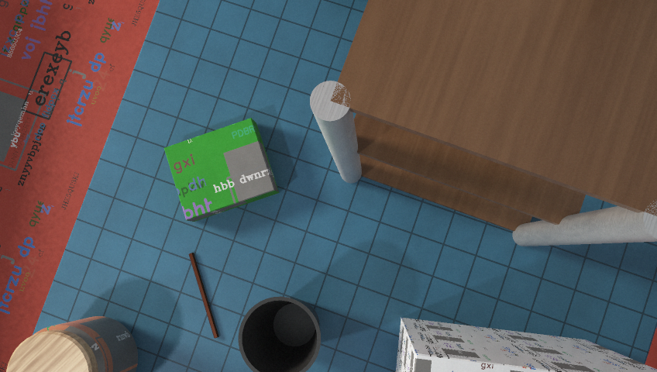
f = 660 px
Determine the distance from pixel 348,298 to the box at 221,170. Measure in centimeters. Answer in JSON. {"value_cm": 16.8}
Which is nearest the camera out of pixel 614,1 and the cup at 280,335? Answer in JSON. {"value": "pixel 614,1"}
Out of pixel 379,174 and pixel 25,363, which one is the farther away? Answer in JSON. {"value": "pixel 379,174"}
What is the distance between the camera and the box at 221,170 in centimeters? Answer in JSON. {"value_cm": 60.6}
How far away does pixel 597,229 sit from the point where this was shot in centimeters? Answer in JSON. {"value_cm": 37.8}
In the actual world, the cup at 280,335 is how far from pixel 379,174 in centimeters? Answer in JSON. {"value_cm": 17.7}
